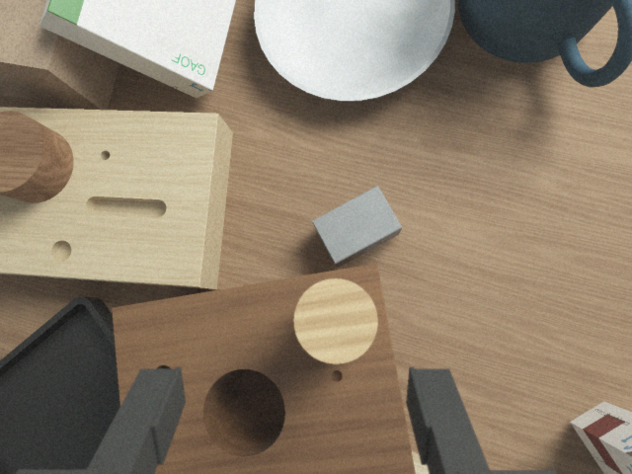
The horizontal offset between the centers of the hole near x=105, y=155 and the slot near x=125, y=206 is 3.7 centimeters.
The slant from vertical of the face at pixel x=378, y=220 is 90 degrees.
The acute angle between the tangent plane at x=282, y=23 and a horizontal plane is 35 degrees.
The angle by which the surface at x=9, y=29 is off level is 0 degrees.
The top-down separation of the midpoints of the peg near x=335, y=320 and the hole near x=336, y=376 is 2.8 centimeters.
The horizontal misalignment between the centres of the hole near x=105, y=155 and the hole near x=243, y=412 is 18.0 centimeters.
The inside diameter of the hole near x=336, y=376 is 0.5 centimeters.
